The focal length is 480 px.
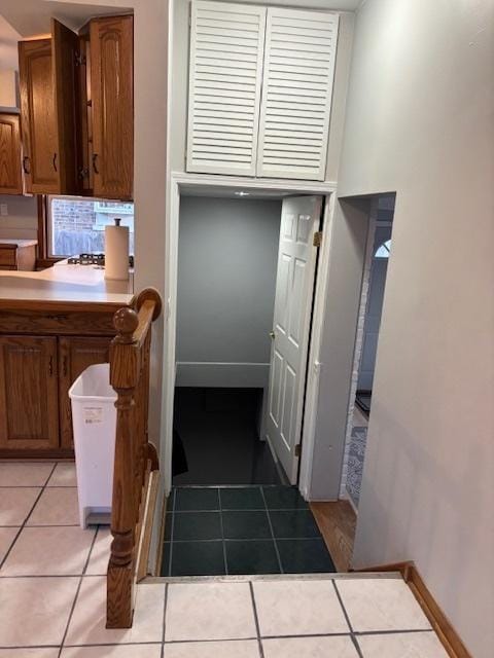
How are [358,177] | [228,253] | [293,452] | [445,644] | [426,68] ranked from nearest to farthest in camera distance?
[445,644], [426,68], [358,177], [293,452], [228,253]

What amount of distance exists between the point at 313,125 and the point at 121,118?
124 cm

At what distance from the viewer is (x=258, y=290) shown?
5.36 metres

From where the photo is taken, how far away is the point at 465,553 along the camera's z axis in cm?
153

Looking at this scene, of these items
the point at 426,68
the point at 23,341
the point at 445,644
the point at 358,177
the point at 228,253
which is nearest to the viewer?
the point at 445,644

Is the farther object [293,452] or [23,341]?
[293,452]

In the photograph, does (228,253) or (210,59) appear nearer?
(210,59)

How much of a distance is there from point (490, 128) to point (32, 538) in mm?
2200

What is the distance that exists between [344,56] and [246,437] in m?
3.77

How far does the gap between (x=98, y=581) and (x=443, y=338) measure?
4.93ft

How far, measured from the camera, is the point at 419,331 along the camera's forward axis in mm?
1958

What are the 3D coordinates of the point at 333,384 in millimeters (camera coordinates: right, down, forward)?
(617, 390, 3410)

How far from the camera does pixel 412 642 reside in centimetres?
153

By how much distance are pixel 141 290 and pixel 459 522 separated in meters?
1.63

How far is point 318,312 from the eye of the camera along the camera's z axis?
338 centimetres

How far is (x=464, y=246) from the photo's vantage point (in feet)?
5.37

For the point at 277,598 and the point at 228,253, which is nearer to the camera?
the point at 277,598

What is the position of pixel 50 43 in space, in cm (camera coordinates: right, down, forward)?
(-103, -150, 252)

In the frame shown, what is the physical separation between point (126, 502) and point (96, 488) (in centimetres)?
52

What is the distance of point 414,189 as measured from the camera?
2.05 metres

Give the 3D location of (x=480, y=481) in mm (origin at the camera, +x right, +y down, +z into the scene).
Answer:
(717, 470, 1479)

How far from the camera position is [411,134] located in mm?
2096

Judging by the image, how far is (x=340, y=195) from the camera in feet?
10.2
